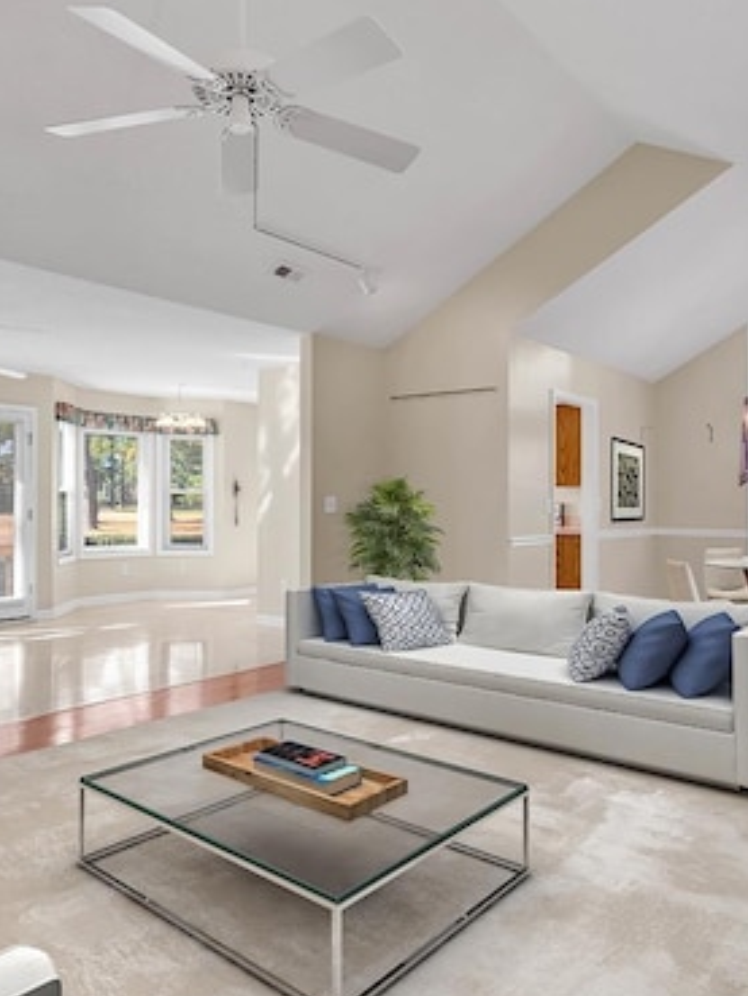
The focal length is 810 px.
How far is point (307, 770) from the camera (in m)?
2.660
